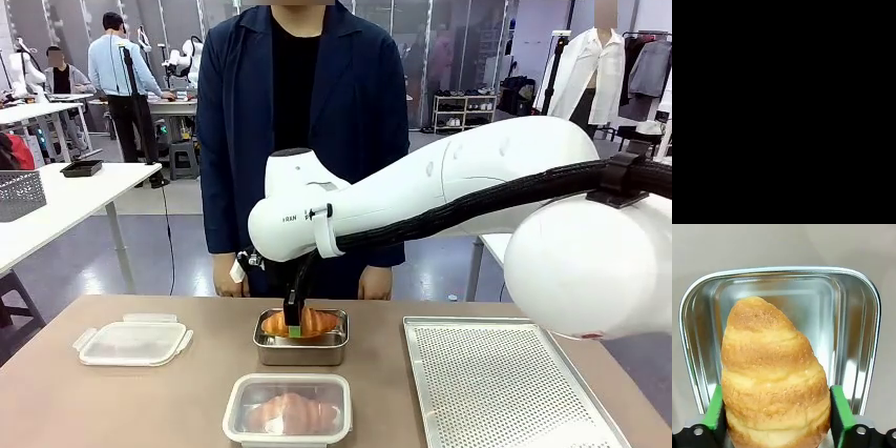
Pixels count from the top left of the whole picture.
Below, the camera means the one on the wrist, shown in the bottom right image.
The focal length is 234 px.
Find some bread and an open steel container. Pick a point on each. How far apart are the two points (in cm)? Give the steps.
Bread: pixel (772, 380), depth ≈ 10.5 cm
Open steel container: pixel (855, 333), depth ≈ 17.3 cm
Offset in the image plane ≈ 6.5 cm
Depth offset = 17.3 - 10.5 = 6.8 cm
Straight-line distance = √(offset in the image plane² + depth offset²) = √(6.5² + 6.8²) = 9.4 cm
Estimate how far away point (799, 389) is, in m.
0.10
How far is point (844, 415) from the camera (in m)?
0.11
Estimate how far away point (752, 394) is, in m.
0.10
